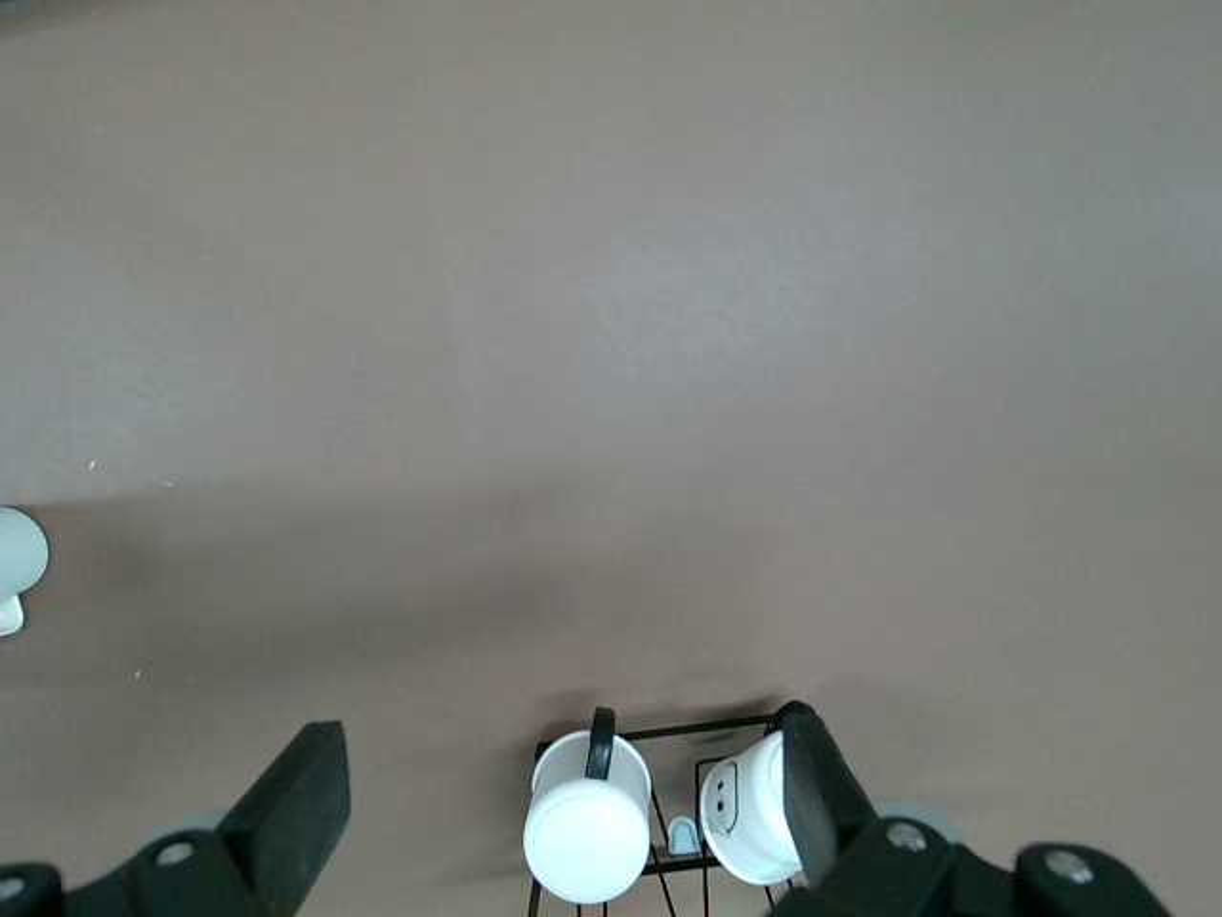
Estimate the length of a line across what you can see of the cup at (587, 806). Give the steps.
Physical size ≈ 8.2 cm
Edge pixels: (532, 805), (649, 808)
Apparent size = √((649 − 532)² + (808 − 805)²) = 117 px
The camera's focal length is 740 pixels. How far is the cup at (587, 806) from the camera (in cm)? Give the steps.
Depth = focal length × physical size ÷ apparent size = 740 × 8.2 ÷ 117 = 51.9 cm
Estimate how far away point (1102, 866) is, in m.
0.093
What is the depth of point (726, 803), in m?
0.546
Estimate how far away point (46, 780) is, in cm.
64.7
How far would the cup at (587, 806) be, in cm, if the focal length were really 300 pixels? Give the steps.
Depth = focal length × physical size ÷ apparent size = 300 × 8.2 ÷ 117 = 21.0 cm
